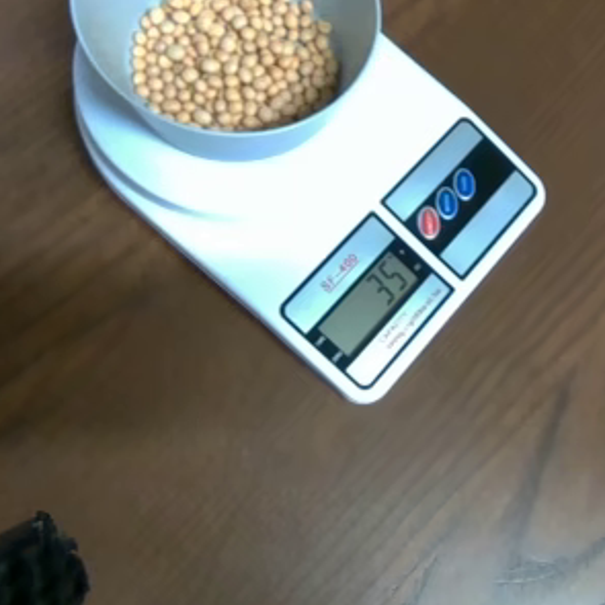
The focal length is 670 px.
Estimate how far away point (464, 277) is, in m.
0.33
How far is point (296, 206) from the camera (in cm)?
30.7
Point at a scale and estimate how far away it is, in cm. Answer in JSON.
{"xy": [353, 230], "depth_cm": 31.4}
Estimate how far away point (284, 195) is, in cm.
30.1
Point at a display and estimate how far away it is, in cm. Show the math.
Location: (384, 288)
Edge pixels: (334, 341), (403, 265)
Span in the image = √((403 - 334)² + (341 - 265)²) = 103 px
Real span ≈ 4.9 cm
Depth = focal length · real span / span in the image = 670 · 4.9 / 103 = 31.9 cm
